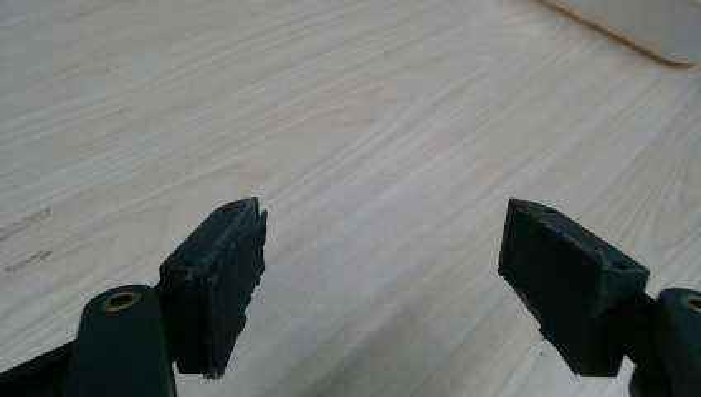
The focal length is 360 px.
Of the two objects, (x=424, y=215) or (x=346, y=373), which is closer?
(x=346, y=373)

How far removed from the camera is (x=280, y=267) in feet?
0.573

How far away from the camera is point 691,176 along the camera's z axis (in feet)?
0.725

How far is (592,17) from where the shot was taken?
0.319 m

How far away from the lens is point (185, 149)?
216mm

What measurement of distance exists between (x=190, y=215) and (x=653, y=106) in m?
0.325

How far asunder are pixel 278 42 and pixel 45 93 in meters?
0.166

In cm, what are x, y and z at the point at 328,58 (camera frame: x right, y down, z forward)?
(-1.6, -10.8, 27.8)

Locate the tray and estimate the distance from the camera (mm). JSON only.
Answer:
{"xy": [637, 25], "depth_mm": 295}

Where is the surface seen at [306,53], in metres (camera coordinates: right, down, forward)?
(-0.033, -0.113, 0.281)

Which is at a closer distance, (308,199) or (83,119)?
(308,199)

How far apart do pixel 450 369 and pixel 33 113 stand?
288 mm

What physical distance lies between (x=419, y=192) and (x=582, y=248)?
0.133m

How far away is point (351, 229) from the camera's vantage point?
0.189m

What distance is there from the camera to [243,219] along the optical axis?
8.9 centimetres

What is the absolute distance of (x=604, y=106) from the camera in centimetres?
25.8

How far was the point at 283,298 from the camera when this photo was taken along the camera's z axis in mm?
166

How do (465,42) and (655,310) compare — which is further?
(465,42)
